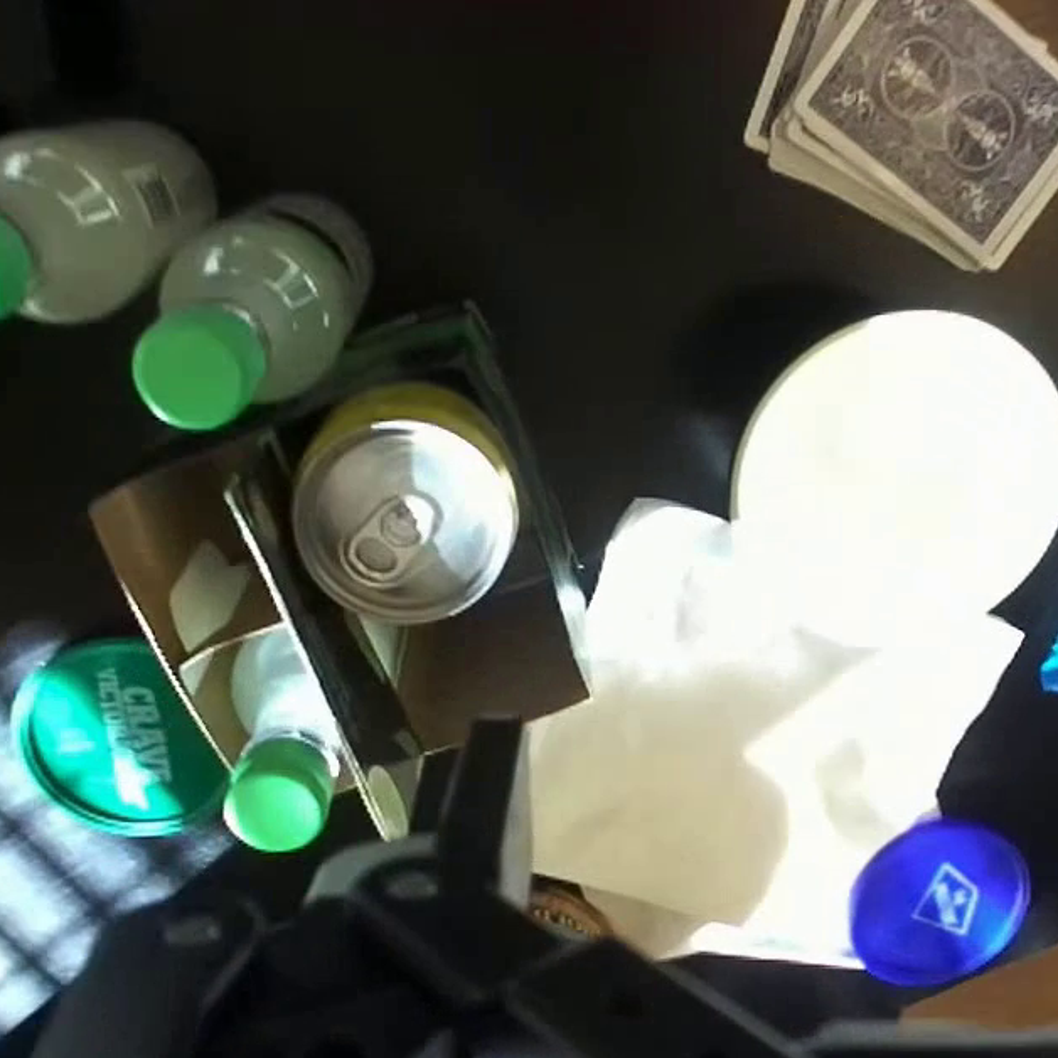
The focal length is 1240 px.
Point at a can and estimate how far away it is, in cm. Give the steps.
Pixel: (405, 516)
Edges: (405, 383), (405, 624)
Size in the image = 624 - 383 = 241 px
Physical size ≈ 6.1 cm
Depth = focal length · physical size / size in the image = 1240 · 6.1 / 241 = 31.4 cm
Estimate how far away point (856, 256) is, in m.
0.43
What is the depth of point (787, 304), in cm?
43.6
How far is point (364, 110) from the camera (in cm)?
39.8
